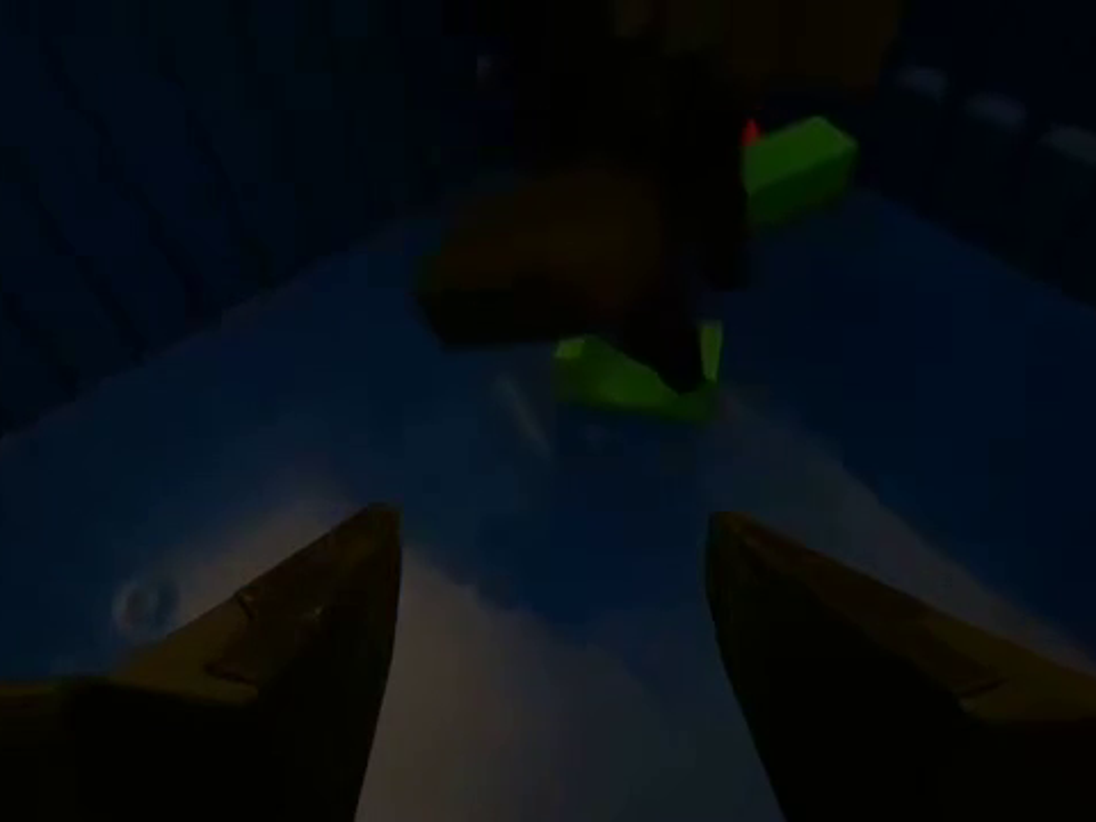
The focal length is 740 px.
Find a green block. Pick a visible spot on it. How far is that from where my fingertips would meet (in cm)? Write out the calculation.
Where the fingertips would meet: at (551, 541), depth ≈ 10.9 cm
Green block: at (804, 156), depth ≈ 33.8 cm
Forward = object depth - fingertip depth = 33.8 - 10.9 = 22.9 cm
Right of the fingertips ≈ 13.9 cm
Down from the fingertips ≈ -13.8 cm
Straight-line distance = √(forward² + right² + down²) = √(22.9² + 13.9² + (-13.8)²) = 30.1 cm
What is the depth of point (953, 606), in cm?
24.1
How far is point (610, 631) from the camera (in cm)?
25.0
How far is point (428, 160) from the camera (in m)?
0.369
